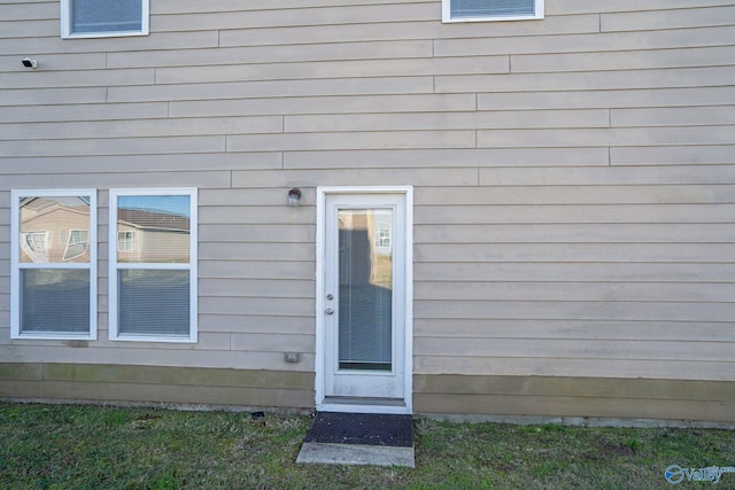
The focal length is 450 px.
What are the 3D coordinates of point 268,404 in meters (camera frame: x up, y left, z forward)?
(-1.42, 0.89, 3.98)

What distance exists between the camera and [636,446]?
3.40 metres

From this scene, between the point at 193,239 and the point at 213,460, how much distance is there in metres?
1.85

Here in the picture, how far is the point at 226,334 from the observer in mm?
4016

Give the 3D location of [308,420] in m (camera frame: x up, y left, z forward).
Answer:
(-1.51, 0.51, 3.83)

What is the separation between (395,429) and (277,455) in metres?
0.94

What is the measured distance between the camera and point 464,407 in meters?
3.83

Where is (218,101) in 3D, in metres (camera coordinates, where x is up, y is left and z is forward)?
(1.29, 1.34, 4.01)

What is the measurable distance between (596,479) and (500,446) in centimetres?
67

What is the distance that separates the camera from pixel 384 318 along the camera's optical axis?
4004mm

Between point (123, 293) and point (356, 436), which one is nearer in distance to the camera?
point (356, 436)

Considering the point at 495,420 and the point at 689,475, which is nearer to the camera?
the point at 689,475

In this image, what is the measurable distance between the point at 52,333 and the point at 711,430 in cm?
581

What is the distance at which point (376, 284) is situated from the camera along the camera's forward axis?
4.01 meters

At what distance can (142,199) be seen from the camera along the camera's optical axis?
13.4 feet

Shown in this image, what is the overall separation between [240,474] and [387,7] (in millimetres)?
3861

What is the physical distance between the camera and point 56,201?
13.6ft

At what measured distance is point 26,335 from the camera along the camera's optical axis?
13.7 ft

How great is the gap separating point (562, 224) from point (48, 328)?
4.75 meters

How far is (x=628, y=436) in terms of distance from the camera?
357 centimetres
